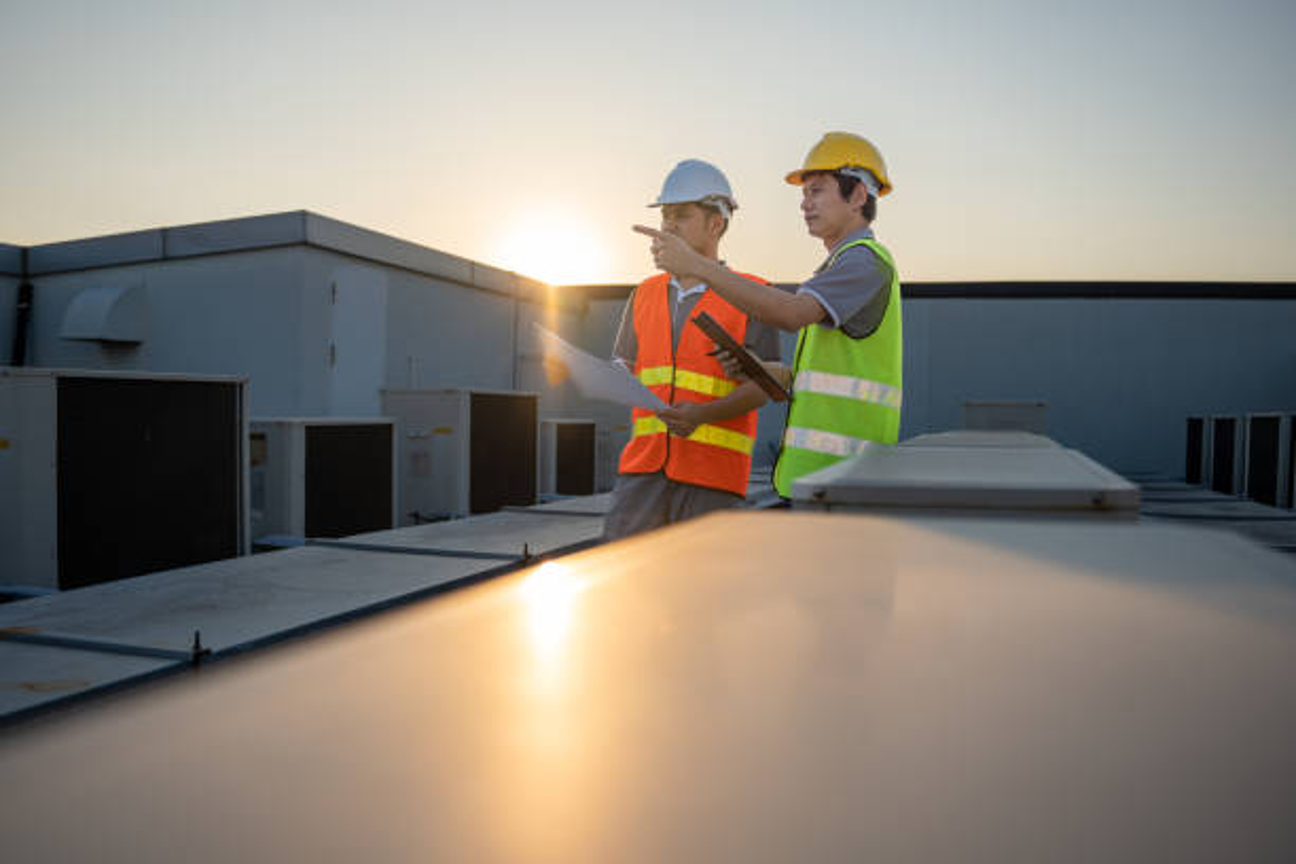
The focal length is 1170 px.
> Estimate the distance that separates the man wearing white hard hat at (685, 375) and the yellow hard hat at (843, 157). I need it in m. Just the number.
0.82
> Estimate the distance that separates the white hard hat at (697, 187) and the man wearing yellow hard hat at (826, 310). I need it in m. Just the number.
0.79
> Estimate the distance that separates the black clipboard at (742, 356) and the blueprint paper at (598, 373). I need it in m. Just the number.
0.42
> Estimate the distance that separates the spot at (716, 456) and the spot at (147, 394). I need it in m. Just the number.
2.78
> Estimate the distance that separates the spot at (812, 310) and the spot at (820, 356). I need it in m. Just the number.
0.26
